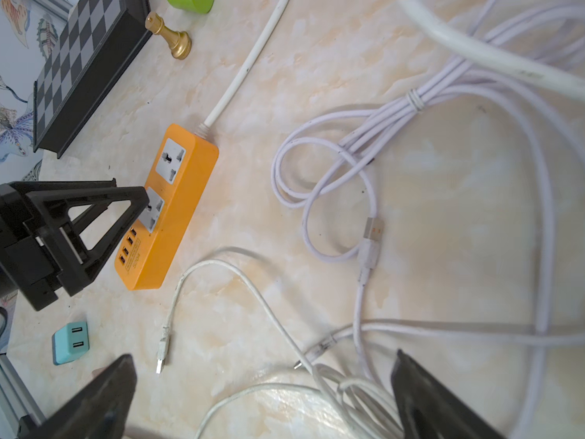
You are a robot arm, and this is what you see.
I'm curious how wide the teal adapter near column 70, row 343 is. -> approx. 4.6cm
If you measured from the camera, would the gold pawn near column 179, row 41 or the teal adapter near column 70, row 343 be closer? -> the gold pawn
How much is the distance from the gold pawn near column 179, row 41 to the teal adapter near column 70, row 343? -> approx. 37.4cm
